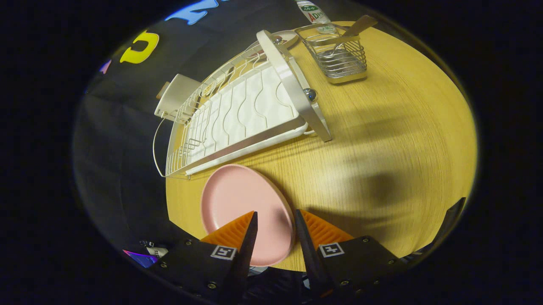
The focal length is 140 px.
1. Quick one: depth of the surface at column 238, row 146? Use inches.
6.4 inches
2. What's the spatial distance between the surface at column 290, row 83 and the surface at column 191, row 209? Use inches.
17.1 inches
3. At what distance from the camera does the surface at column 290, row 83 appear? Use inches.
3.8 inches
4. Does the surface at column 169, row 182 appear closer to the camera than the surface at column 191, row 209 in this picture? Yes or no?
no
5. Depth to the surface at column 204, row 127, please. Use inches.
14.1 inches
